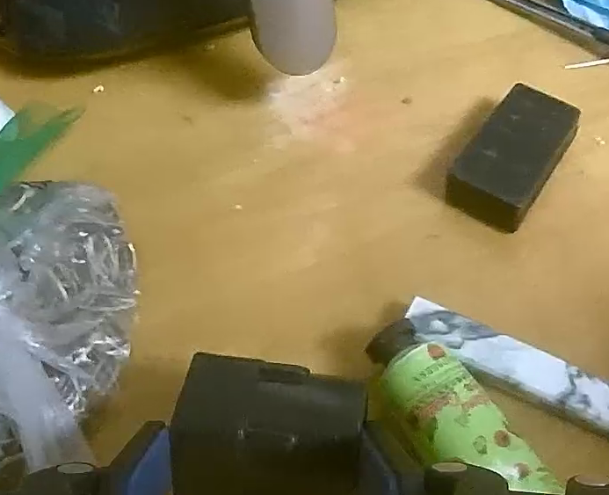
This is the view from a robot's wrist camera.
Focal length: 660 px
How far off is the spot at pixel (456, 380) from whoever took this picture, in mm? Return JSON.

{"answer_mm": 180}

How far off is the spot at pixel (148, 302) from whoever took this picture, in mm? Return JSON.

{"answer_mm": 228}

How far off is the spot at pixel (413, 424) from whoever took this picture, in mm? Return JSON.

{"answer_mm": 177}

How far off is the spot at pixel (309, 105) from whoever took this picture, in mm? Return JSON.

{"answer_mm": 287}

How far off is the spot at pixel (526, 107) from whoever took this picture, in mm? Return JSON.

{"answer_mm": 257}

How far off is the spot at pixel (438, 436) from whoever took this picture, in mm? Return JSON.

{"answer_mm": 172}

